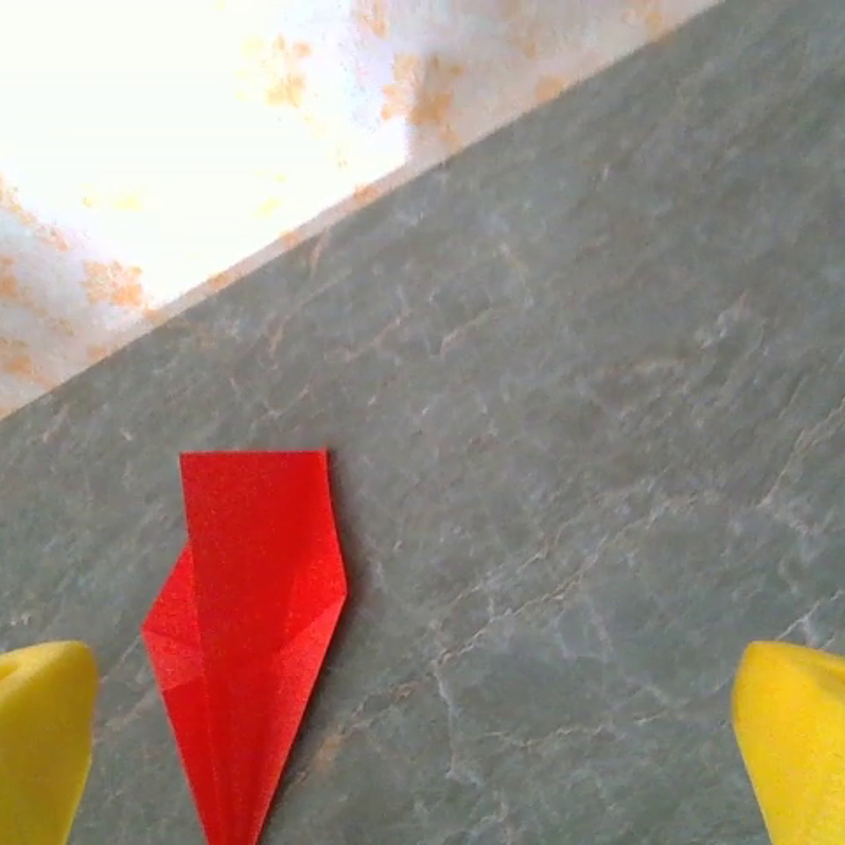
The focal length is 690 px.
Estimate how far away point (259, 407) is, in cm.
43.3
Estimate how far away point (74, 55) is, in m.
0.403
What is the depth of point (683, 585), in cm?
25.2
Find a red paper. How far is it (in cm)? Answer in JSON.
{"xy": [242, 620], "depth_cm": 31.6}
